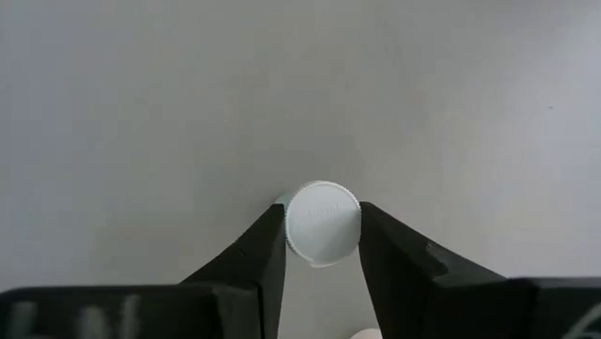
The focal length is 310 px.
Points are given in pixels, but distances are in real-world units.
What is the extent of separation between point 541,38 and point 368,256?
0.201 meters

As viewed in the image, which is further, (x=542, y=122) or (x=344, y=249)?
(x=542, y=122)

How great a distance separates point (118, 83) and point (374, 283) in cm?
14.0

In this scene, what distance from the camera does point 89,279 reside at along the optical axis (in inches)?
5.15

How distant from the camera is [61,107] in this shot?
0.448 feet

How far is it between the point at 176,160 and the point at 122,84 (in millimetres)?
44

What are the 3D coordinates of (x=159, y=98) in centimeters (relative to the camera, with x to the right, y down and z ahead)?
(-6.7, -3.4, 14.5)

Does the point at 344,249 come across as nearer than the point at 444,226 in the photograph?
Yes

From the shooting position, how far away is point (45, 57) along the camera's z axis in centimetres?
13.8

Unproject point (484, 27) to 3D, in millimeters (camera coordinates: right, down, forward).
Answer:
(113, -87, 187)

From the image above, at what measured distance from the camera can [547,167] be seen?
183 mm

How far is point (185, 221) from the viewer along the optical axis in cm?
14.1

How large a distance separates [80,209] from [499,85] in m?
0.231

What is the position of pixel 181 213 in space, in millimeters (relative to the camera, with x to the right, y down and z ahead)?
(-55, 20, 141)

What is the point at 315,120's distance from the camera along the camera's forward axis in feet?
0.521

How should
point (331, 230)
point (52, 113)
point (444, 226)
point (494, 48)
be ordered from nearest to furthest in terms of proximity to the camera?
point (331, 230) → point (52, 113) → point (444, 226) → point (494, 48)

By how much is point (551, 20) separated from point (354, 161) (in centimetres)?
16.7

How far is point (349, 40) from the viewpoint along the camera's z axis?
0.551ft

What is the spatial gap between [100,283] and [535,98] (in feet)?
0.833

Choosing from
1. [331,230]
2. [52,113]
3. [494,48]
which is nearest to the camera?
[331,230]

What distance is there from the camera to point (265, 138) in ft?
0.501

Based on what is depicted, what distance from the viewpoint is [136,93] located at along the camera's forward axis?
144mm
